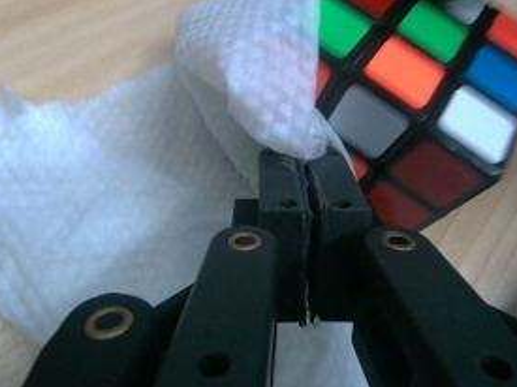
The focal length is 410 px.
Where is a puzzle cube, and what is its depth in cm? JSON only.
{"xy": [429, 66], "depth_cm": 8.8}
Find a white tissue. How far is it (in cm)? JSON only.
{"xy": [64, 201], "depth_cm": 11.0}
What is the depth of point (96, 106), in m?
0.128
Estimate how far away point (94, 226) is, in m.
0.108
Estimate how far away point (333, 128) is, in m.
0.088
